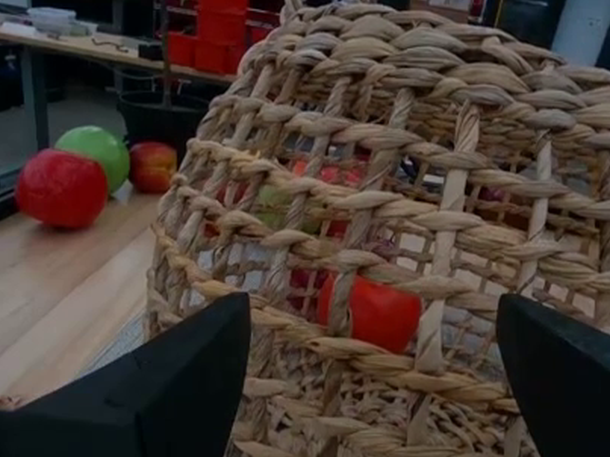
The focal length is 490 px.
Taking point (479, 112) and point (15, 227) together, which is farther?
point (15, 227)

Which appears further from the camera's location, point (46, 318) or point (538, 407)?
point (46, 318)

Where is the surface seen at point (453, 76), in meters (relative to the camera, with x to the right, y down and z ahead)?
(0.051, -0.052, 0.164)

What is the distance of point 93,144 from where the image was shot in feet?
1.843

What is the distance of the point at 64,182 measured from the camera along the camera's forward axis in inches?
19.34

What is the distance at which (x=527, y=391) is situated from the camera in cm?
9.0

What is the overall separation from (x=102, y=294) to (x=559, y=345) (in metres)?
0.402

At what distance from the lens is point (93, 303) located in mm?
407

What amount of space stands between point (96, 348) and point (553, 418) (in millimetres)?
339

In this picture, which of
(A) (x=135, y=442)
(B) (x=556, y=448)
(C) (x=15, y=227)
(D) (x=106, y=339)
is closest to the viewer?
(A) (x=135, y=442)

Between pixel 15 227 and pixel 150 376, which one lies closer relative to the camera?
pixel 150 376

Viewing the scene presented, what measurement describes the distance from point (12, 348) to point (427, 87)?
0.331 meters

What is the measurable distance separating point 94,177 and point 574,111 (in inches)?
18.52

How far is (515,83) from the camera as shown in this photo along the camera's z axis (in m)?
0.154

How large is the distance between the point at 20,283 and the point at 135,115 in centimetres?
32.4

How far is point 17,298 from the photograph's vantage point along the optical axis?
400 millimetres

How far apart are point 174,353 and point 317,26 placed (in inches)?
5.71

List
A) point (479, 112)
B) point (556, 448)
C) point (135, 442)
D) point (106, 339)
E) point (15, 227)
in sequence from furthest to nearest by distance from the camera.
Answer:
1. point (15, 227)
2. point (106, 339)
3. point (479, 112)
4. point (556, 448)
5. point (135, 442)

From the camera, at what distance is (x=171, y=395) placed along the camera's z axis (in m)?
0.068

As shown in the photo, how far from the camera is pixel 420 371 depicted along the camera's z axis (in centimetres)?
13.4

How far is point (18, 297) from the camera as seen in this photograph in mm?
403

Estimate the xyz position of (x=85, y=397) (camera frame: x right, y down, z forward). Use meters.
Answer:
(-0.027, 0.021, 0.063)

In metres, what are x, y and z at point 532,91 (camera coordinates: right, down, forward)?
(0.075, -0.045, 0.156)
